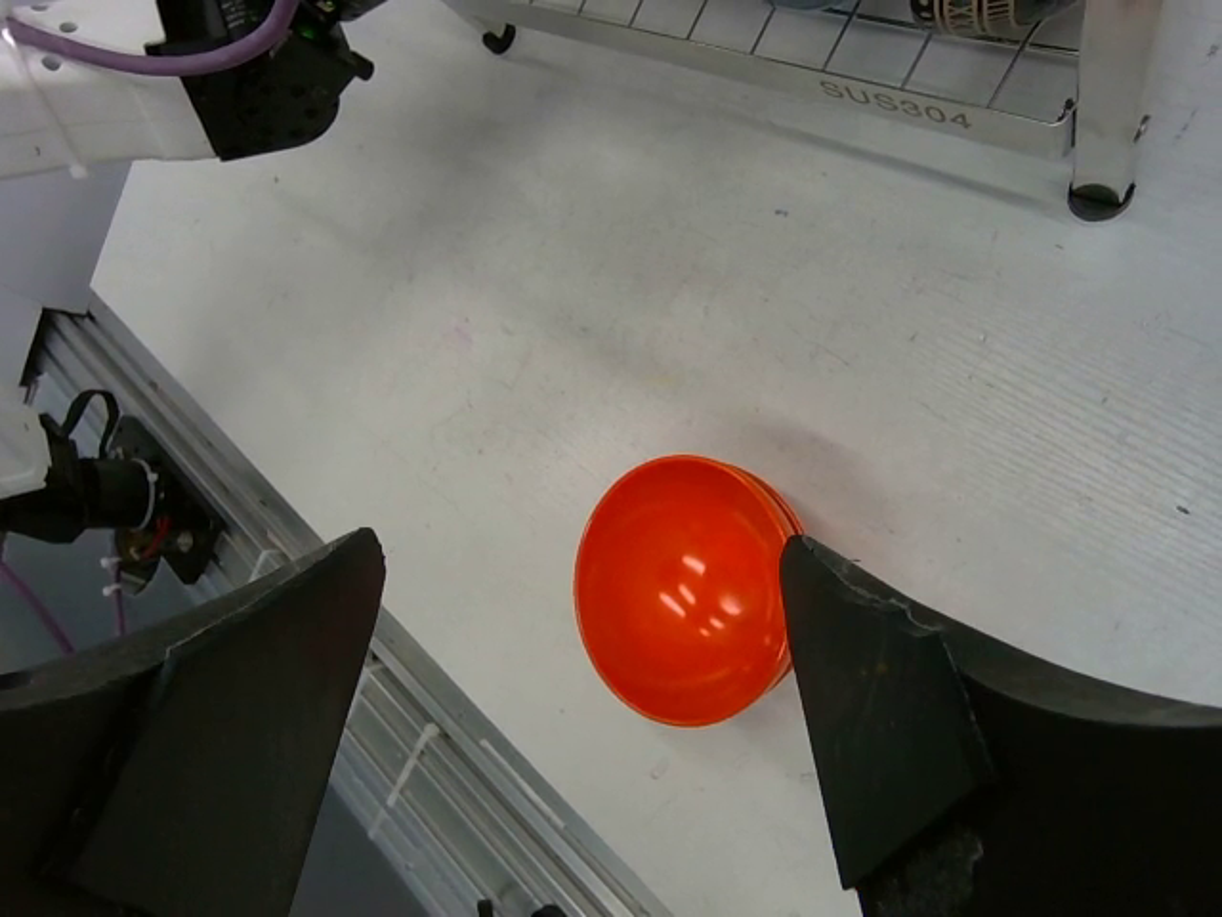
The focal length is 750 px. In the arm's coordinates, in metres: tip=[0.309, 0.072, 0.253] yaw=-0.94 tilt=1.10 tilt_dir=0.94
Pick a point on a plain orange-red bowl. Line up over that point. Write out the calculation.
Plain orange-red bowl: at (676, 583)
Going straight down, the gripper lands at: (858, 562)
Error right in the image ≈ -0.068 m
Error up in the image ≈ -0.011 m
Image right, in the arm's axes = (cos(yaw), sin(yaw)) = (cos(-0.94), sin(-0.94)) = (0.590, -0.808)
Image up, in the arm's axes = (-sin(yaw), cos(yaw)) = (0.808, 0.590)
Move = error right · image right + error up · image up = -0.068 · (0.590, -0.808) + (-0.011) · (0.808, 0.590) = (-0.049, 0.048) m
New position = tip + move = (0.309, 0.072) + (-0.049, 0.048) = (0.260, 0.120) m
Length of the move = √((-0.049)² + 0.048²) = 0.069 m
Lined up before the move (within 0.02 m)? 0.069 ≥ 0.02, so no
